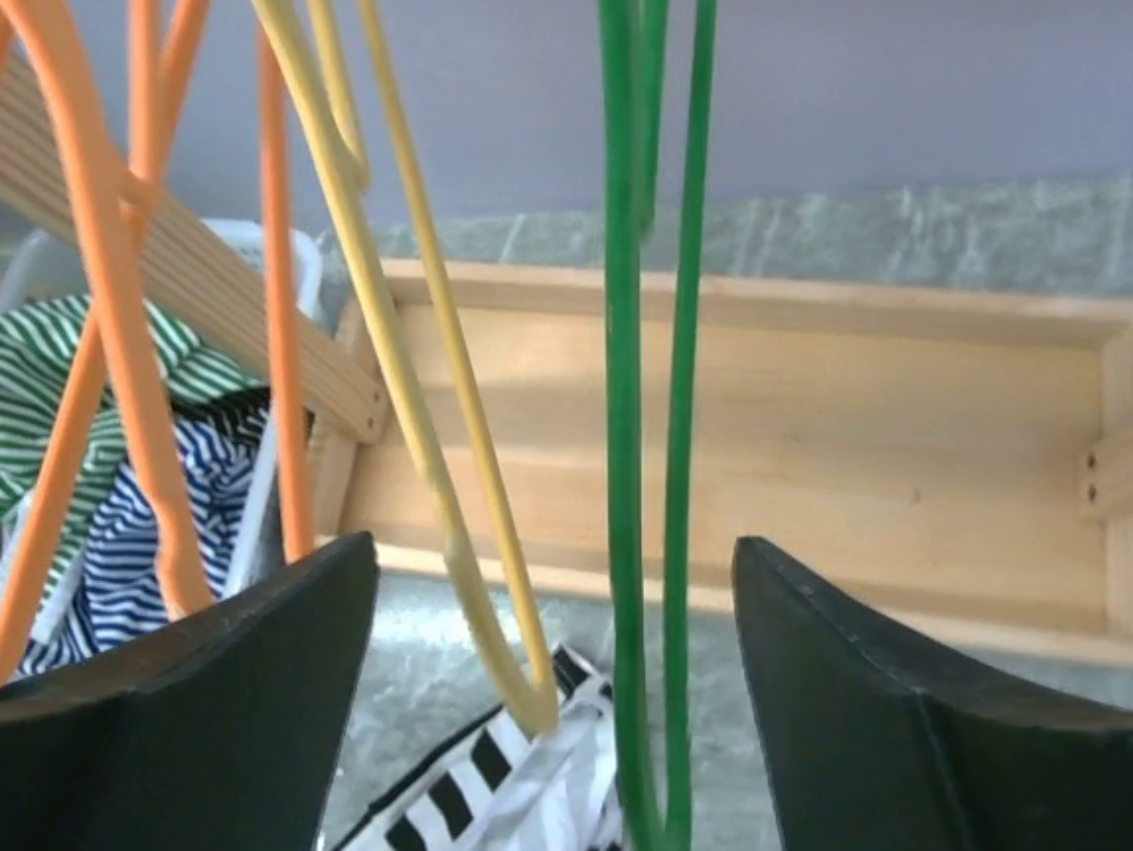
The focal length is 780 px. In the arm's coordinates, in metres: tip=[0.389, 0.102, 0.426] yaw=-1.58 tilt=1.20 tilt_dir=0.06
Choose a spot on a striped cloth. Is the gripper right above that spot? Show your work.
Striped cloth: at (498, 836)
Going straight down, the gripper lands at: (677, 667)
Error right in the picture: about -0.111 m
Error up in the picture: about -0.104 m
Picture right, in the arm's axes = (cos(yaw), sin(yaw)) = (cos(-1.58), sin(-1.58)) = (-0.009, -1.000)
Picture up, in the arm's axes = (-sin(yaw), cos(yaw)) = (1.000, -0.009)
Move = error right * picture right + error up * picture up = -0.111 * (-0.009, -1.000) + (-0.104) * (1.000, -0.009) = (-0.103, 0.112) m
Goal = tip + move = (0.389, 0.102) + (-0.103, 0.112) = (0.286, 0.214) m
Length of the move = sqrt((-0.103)^2 + 0.112^2) = 0.152 m
Lined up (within 0.02 m)? 0.152 >= 0.02, so no
